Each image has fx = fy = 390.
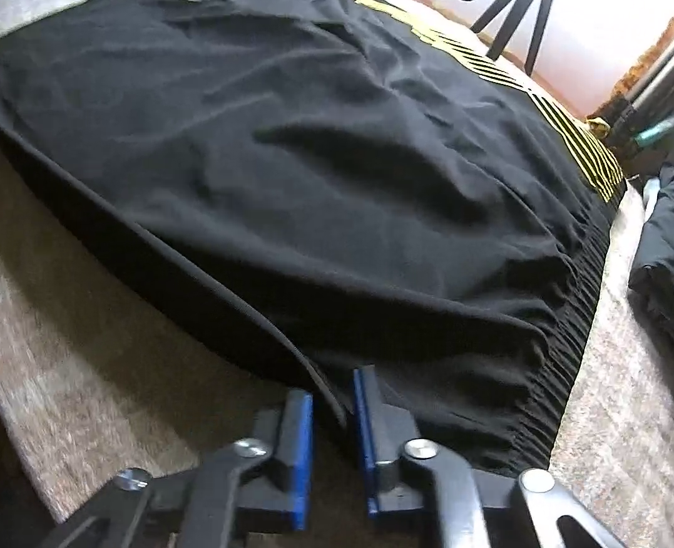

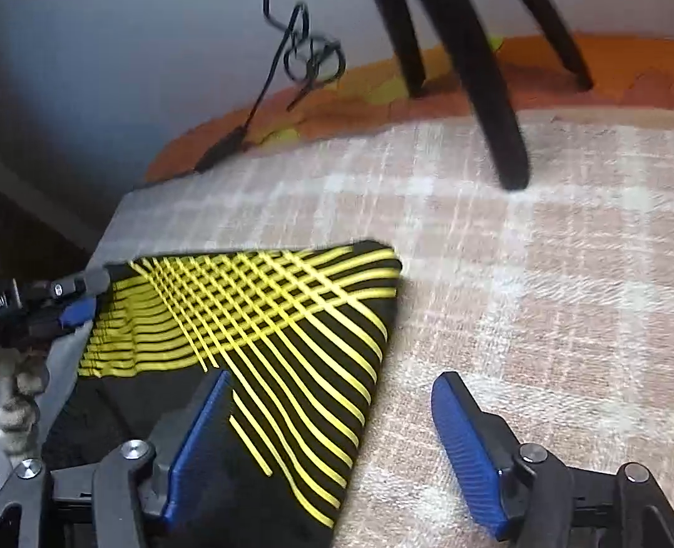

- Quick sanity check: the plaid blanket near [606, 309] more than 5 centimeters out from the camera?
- Yes
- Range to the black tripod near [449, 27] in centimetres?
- ~11.0 centimeters
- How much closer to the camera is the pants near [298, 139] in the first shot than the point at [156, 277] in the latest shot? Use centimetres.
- 3.5 centimeters
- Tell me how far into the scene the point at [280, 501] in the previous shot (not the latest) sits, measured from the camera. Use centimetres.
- ~6.3 centimeters
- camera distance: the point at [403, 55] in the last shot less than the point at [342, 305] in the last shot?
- No
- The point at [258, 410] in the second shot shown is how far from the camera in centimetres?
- ~13.3 centimeters
